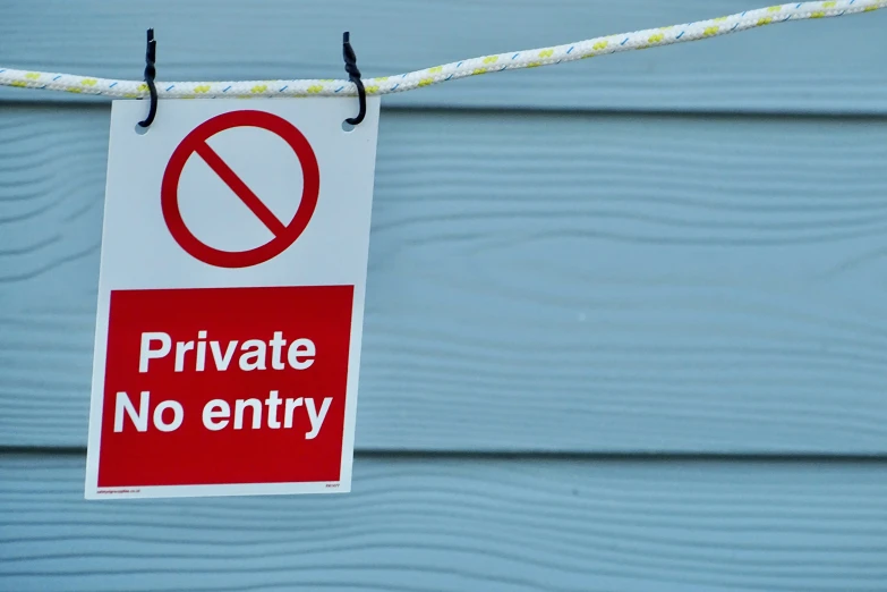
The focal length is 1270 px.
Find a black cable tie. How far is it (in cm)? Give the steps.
Position in the image: (151, 77)
Edges: (148, 125), (151, 28)
Apparent size = √((151 − 148)² + (125 − 28)²) = 97 px
Actual size ≈ 5.1 cm
Depth = focal length × actual size / apparent size = 1270 × 5.1 / 97 = 66.8 cm
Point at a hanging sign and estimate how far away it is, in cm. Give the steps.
Position in the image: (229, 298)
Edges: (202, 492), (259, 101)
Apparent size = √((259 − 202)² + (492 − 101)²) = 395 px
Actual size ≈ 22.0 cm
Depth = focal length × actual size / apparent size = 1270 × 22.0 / 395 = 70.7 cm
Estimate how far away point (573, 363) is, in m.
0.756
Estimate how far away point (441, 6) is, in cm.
74.6
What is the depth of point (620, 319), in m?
0.755
